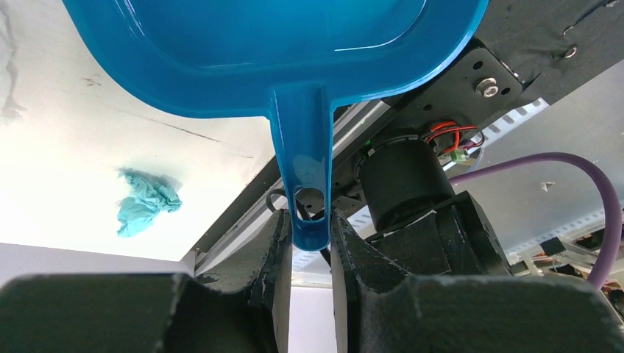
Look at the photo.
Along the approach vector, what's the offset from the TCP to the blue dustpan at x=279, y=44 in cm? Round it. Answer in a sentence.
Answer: The approach depth from the fingertips to the blue dustpan at x=279, y=44 is about 3 cm.
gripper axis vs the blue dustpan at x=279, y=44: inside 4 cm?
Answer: no
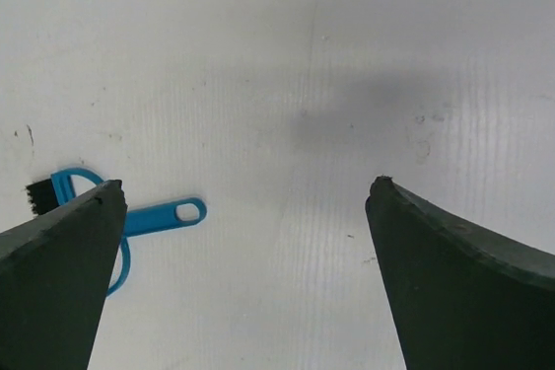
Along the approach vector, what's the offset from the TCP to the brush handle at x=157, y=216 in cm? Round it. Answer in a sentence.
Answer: The approach depth from the fingertips to the brush handle at x=157, y=216 is about 7 cm.
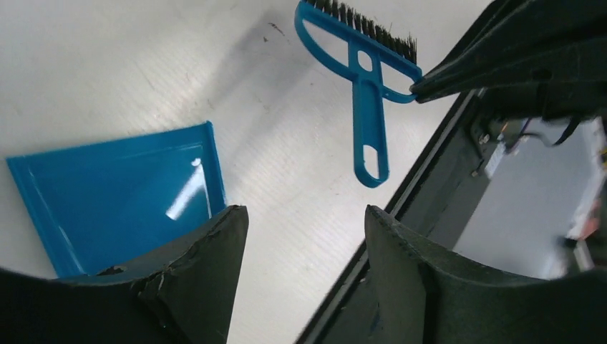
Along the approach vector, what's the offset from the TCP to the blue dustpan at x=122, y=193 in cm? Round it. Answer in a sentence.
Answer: The approach depth from the fingertips to the blue dustpan at x=122, y=193 is about 6 cm.
